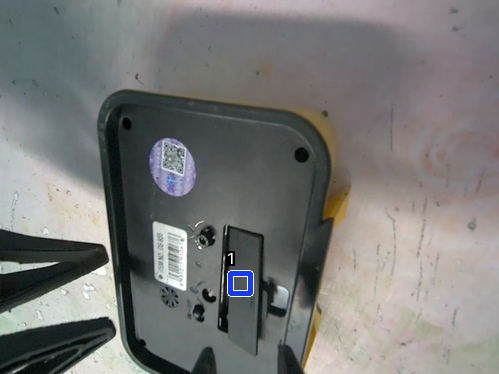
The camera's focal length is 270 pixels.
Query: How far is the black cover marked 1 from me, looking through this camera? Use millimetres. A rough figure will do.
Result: 125 mm
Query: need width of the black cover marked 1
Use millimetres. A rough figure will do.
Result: 16 mm
